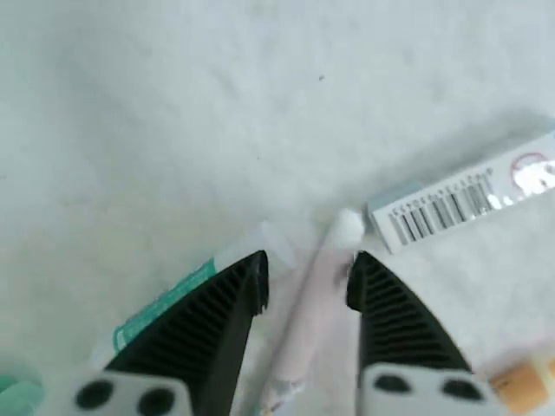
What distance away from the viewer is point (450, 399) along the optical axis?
0.076 metres

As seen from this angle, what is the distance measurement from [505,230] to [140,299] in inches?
5.58

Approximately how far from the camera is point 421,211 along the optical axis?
0.128 m

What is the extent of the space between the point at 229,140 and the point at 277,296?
63 mm

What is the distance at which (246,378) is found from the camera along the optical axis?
16.4 cm

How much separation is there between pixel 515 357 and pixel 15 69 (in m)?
0.213

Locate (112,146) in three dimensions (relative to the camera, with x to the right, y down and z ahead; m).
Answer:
(-0.065, -0.023, 0.148)

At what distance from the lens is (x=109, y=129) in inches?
5.77

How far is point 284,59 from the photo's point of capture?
0.421 ft

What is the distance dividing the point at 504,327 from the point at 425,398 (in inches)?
3.29

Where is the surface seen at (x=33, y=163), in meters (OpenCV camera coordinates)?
(-0.099, -0.018, 0.154)

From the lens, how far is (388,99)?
12.7cm

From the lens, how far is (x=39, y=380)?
0.591ft

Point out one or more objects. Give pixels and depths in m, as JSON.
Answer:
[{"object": "pale pink pen", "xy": [303, 330], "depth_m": 0.150}, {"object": "barcode label", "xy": [460, 204], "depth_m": 0.127}]

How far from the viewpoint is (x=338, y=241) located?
14.0 cm
